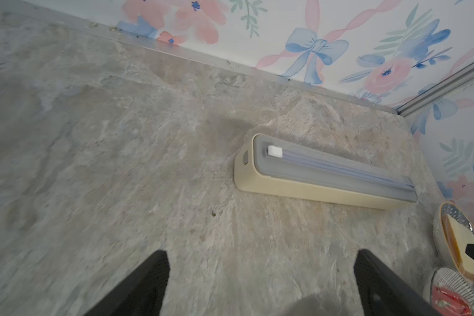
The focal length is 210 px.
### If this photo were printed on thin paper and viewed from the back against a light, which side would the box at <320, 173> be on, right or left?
left

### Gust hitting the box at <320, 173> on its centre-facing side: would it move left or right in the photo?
right

